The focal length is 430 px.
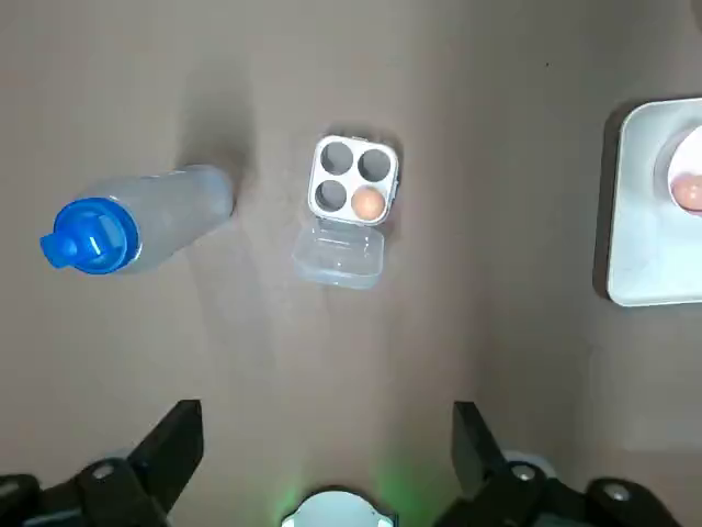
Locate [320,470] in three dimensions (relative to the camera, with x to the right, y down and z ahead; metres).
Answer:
(-0.053, 0.331, 0.700)

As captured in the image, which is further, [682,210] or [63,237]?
[682,210]

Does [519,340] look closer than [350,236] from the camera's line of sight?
No

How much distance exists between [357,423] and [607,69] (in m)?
0.594

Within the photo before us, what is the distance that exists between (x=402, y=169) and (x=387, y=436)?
16.30 inches

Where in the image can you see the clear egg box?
[353,179]

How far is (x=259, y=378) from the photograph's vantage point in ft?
2.144

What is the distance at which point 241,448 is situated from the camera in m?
0.692

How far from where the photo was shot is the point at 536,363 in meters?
0.631

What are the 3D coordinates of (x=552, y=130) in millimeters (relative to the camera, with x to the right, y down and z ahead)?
(253, -177, 536)

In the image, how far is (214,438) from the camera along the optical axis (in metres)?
0.688

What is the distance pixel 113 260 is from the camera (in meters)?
0.346

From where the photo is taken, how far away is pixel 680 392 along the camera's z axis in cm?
63.8

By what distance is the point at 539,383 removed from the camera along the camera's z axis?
64.1 cm

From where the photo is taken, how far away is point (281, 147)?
55.3 cm

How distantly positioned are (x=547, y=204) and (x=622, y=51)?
0.645 feet

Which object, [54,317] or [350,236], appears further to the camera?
[54,317]

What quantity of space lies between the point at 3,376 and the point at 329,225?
575mm
